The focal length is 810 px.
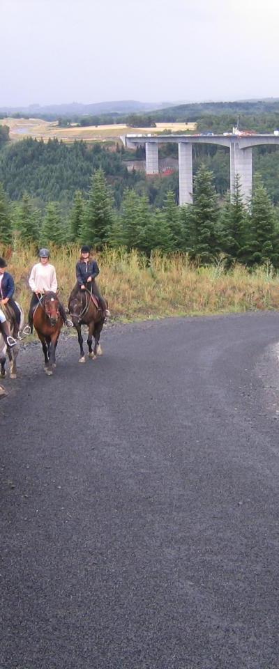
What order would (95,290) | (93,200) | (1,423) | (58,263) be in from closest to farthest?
(1,423) → (95,290) → (58,263) → (93,200)

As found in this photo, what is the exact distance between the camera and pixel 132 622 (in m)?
5.12

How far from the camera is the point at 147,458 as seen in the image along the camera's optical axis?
8.73m

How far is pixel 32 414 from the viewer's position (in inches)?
420

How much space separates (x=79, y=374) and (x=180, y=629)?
8.89 metres

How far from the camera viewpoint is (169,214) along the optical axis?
33.3 metres

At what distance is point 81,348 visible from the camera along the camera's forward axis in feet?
49.9

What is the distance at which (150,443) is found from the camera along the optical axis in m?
9.31

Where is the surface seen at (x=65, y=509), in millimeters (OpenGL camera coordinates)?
(-661, -1555, -7180)

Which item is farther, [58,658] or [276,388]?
[276,388]

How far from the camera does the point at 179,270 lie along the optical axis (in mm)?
26359

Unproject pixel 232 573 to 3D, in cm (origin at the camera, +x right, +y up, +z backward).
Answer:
(68, -174, -585)

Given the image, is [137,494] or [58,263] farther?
[58,263]

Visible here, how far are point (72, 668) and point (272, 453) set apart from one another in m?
4.76

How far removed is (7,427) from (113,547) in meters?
3.98

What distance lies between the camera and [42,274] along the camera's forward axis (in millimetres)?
14555

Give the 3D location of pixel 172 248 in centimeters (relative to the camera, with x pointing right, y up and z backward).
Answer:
(131, 340, -3183)

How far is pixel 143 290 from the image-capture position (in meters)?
23.7

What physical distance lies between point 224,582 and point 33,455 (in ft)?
11.8

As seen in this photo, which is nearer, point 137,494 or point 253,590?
point 253,590

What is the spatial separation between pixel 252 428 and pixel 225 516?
3.10 m

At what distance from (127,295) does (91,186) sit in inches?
377

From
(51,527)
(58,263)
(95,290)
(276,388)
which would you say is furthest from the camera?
(58,263)
